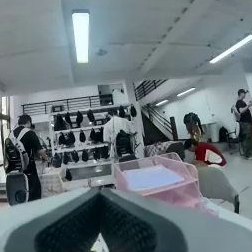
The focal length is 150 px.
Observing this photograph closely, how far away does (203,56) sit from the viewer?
3850mm

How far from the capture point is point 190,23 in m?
2.075

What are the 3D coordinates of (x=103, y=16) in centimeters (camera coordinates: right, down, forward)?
(-28.6, -158.3, 186.6)

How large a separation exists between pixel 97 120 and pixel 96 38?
5.786ft

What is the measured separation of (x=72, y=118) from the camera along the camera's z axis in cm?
324.2

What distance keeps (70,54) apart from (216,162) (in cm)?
326.4

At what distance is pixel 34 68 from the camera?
281.7 cm

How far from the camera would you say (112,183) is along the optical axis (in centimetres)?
331.0

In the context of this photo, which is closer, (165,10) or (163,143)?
(165,10)

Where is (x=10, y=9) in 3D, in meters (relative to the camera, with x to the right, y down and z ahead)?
(-1.367, -1.429, 1.222)

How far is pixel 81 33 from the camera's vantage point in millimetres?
1654

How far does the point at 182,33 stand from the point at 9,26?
274.9cm

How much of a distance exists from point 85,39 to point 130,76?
2377 mm

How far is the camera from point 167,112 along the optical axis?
691.5 centimetres

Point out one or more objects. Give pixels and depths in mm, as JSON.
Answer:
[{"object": "organizer", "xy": [176, 187], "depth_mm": 452}]

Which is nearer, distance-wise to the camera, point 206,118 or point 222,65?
point 222,65

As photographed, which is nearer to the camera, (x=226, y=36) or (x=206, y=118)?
(x=226, y=36)

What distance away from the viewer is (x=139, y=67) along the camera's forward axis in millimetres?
4013
